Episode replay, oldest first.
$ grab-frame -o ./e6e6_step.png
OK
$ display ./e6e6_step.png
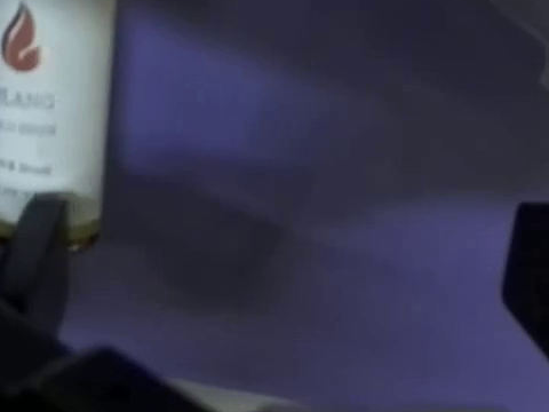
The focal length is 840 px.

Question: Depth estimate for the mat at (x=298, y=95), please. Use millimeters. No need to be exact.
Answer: 201

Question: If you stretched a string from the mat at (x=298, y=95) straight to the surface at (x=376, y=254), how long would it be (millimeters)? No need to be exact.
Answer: 49

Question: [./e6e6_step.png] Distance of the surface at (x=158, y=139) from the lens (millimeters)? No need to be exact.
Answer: 187

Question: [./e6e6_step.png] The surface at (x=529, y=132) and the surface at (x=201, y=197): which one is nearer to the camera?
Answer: surface at (x=201, y=197)

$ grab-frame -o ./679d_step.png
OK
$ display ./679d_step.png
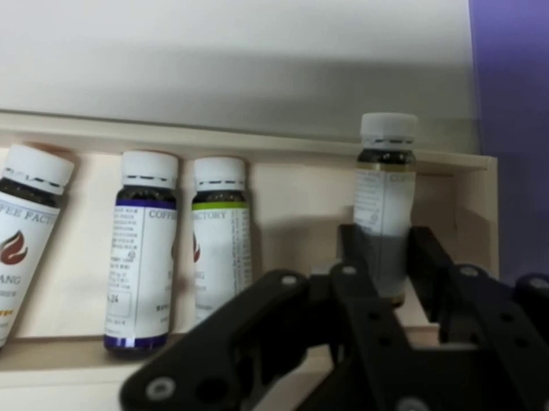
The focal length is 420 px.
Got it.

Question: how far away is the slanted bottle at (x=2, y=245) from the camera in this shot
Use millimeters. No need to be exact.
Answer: 165

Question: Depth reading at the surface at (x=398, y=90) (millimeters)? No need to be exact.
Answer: 212

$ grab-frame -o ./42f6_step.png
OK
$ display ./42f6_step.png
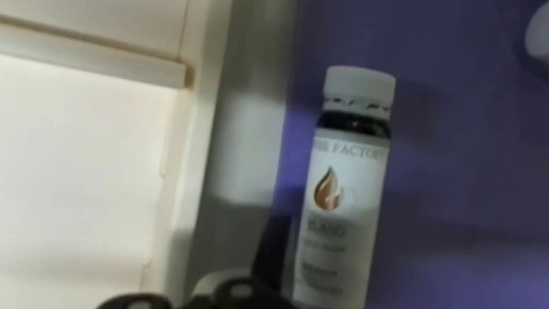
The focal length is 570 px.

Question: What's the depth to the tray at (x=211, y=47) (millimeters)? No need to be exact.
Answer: 166

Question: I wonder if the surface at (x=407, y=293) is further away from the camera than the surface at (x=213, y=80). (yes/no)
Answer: yes

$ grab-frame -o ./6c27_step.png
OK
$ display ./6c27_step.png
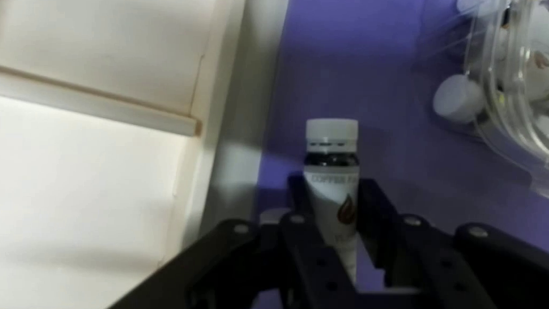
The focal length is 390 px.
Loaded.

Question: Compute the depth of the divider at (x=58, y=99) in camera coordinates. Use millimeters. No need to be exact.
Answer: 144

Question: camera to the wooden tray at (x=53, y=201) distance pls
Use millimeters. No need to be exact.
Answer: 145

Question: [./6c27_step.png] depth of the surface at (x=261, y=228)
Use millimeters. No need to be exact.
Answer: 131

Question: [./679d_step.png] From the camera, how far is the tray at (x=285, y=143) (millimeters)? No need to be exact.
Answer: 180

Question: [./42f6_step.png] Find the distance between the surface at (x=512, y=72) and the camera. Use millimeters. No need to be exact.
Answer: 211

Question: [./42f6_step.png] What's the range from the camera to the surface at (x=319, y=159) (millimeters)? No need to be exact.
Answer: 170

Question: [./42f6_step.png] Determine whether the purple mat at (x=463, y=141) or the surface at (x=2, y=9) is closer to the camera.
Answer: surface at (x=2, y=9)

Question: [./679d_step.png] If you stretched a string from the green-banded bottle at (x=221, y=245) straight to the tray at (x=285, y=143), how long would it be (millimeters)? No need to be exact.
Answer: 51

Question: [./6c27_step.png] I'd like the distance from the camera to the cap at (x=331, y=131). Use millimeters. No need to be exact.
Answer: 158

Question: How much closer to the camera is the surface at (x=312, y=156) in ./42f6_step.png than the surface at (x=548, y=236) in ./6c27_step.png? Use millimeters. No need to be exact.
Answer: 77

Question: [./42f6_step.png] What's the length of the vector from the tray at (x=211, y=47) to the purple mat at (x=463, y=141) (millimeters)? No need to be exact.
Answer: 100

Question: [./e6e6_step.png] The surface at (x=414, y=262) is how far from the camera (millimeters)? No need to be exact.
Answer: 231

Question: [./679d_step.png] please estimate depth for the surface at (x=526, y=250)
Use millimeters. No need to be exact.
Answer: 219

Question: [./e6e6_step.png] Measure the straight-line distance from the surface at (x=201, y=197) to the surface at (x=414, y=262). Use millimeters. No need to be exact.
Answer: 65

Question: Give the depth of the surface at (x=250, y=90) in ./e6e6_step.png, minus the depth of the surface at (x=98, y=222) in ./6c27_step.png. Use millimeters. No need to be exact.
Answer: 44

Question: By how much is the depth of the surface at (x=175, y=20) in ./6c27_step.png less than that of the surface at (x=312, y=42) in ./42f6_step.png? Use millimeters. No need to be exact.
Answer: 28

